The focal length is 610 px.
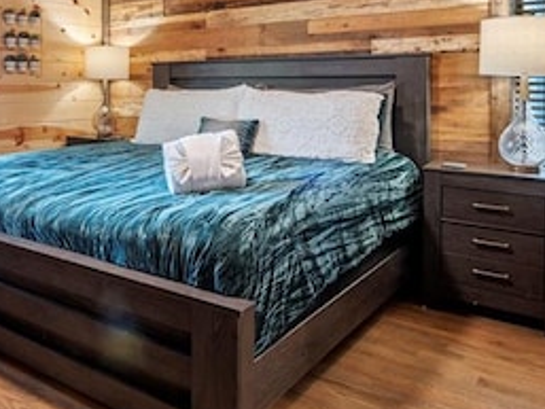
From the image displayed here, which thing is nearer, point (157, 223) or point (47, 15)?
point (157, 223)

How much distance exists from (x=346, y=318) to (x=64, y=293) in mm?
1174

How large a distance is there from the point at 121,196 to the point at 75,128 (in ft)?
9.16

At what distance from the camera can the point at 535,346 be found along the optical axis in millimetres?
3232

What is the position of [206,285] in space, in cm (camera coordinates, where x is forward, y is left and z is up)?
(200, 22, -25)

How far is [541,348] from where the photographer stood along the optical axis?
3212 mm

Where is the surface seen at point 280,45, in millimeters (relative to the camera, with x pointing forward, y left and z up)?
(4359, -52, 1129)

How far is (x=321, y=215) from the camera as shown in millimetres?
2513

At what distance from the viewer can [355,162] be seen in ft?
11.4

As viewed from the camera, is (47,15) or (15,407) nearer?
(15,407)

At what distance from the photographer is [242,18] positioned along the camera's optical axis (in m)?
4.47

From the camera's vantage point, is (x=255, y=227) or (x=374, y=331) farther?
(x=374, y=331)

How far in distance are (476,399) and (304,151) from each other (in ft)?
4.85

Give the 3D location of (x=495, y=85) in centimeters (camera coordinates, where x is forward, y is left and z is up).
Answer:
(377, -121, 69)

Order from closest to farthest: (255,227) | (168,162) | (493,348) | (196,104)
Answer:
(255,227), (168,162), (493,348), (196,104)

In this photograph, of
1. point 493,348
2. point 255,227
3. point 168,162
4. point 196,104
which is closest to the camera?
point 255,227

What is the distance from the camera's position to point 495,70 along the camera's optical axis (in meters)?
3.33

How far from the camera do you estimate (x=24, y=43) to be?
4.30 metres

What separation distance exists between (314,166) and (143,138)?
1.41 m

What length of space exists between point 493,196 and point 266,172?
1120 millimetres

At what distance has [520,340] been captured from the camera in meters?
3.29

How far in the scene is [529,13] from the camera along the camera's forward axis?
369 centimetres

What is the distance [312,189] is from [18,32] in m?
2.87
